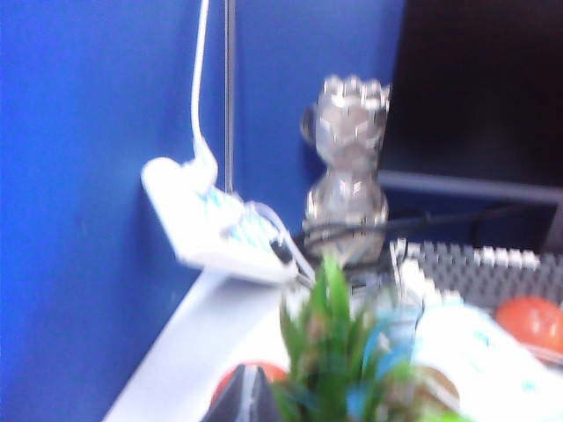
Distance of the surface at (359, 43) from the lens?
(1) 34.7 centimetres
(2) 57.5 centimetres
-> (2)
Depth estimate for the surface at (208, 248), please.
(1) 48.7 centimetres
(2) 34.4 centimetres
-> (2)
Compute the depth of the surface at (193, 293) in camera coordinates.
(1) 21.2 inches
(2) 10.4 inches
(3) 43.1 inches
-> (1)
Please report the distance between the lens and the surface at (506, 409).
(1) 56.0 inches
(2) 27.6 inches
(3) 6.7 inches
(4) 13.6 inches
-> (4)
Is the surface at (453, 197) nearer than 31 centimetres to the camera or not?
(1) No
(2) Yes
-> (1)
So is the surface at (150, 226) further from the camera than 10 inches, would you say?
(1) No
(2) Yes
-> (2)
